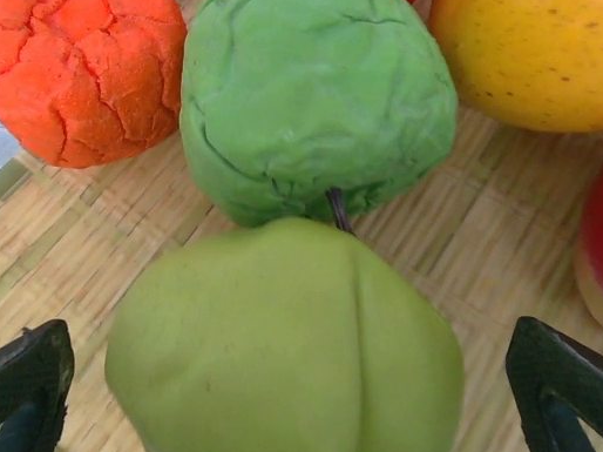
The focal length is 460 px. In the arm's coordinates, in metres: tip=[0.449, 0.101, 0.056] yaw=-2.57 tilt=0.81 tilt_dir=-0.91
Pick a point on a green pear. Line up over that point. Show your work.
Green pear: at (289, 352)
Going straight down, the gripper lands at: (291, 344)
Offset right in the picture ≈ 0.002 m
Offset up in the picture ≈ -0.001 m
Picture right, in the arm's axes = (cos(yaw), sin(yaw)) = (cos(-2.57), sin(-2.57)) = (-0.841, -0.541)
Picture up, in the arm's axes = (-sin(yaw), cos(yaw)) = (0.541, -0.841)
Move = offset right × picture right + offset up × picture up = 0.002 × (-0.841, -0.541) + (-0.001) × (0.541, -0.841) = (-0.002, 0.000) m
Target = tip + move = (0.449, 0.101) + (-0.002, 0.000) = (0.447, 0.101) m
Distance to move = √((-0.002)² + 0.000²) = 0.002 m
Lined up before moving (within 0.02 m)? 0.002 < 0.02, so yes
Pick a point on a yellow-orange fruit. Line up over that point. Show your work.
Yellow-orange fruit: at (559, 12)
Going straight down, the gripper lands at: (291, 344)
Offset right in the picture ≈ 0.057 m
Offset up in the picture ≈ 0.063 m
Picture right, in the arm's axes = (cos(yaw), sin(yaw)) = (cos(-2.57), sin(-2.57)) = (-0.841, -0.541)
Picture up, in the arm's axes = (-sin(yaw), cos(yaw)) = (0.541, -0.841)
Move = offset right × picture right + offset up × picture up = 0.057 × (-0.841, -0.541) + 0.063 × (0.541, -0.841) = (-0.014, -0.084) m
Target = tip + move = (0.449, 0.101) + (-0.014, -0.084) = (0.435, 0.017) m
Distance to move = √((-0.014)² + (-0.084)²) = 0.085 m
Lined up before moving (within 0.02 m)? 0.085 ≥ 0.02, so no
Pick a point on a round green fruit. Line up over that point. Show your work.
Round green fruit: at (318, 82)
Going straight down, the gripper lands at: (291, 344)
Offset right in the picture ≈ 0.008 m
Offset up in the picture ≈ 0.047 m
Picture right, in the arm's axes = (cos(yaw), sin(yaw)) = (cos(-2.57), sin(-2.57)) = (-0.841, -0.541)
Picture up, in the arm's axes = (-sin(yaw), cos(yaw)) = (0.541, -0.841)
Move = offset right × picture right + offset up × picture up = 0.008 × (-0.841, -0.541) + 0.047 × (0.541, -0.841) = (0.019, -0.044) m
Target = tip + move = (0.449, 0.101) + (0.019, -0.044) = (0.468, 0.057) m
Distance to move = √(0.019² + (-0.044)²) = 0.048 m
Lined up before moving (within 0.02 m)? 0.048 ≥ 0.02, so no
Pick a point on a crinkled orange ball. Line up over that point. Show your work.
Crinkled orange ball: at (78, 47)
Going straight down, the gripper lands at: (291, 344)
Offset right in the picture ≈ -0.052 m
Offset up in the picture ≈ 0.069 m
Picture right, in the arm's axes = (cos(yaw), sin(yaw)) = (cos(-2.57), sin(-2.57)) = (-0.841, -0.541)
Picture up, in the arm's axes = (-sin(yaw), cos(yaw)) = (0.541, -0.841)
Move = offset right × picture right + offset up × picture up = -0.052 × (-0.841, -0.541) + 0.069 × (0.541, -0.841) = (0.081, -0.030) m
Target = tip + move = (0.449, 0.101) + (0.081, -0.030) = (0.530, 0.071) m
Distance to move = √(0.081² + (-0.030)²) = 0.086 m
Lined up before moving (within 0.02 m)? 0.086 ≥ 0.02, so no
